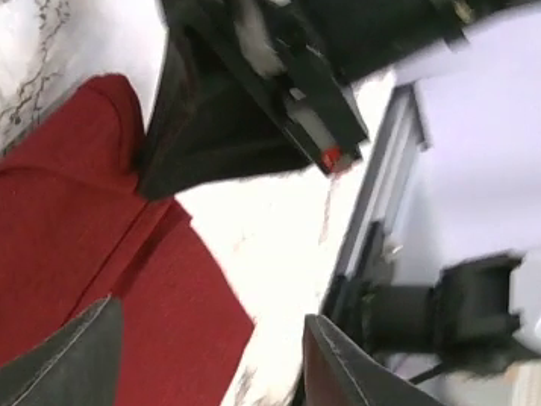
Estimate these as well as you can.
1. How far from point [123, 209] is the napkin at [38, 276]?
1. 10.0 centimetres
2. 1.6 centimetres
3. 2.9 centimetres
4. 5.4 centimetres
4
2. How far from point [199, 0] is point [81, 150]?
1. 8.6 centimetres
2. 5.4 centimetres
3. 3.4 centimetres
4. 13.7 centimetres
1
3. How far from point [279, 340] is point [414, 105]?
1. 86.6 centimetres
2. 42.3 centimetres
2
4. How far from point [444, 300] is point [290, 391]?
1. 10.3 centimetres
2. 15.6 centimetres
2
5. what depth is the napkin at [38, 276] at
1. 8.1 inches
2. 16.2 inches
1
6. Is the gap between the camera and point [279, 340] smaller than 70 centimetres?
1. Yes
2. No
1
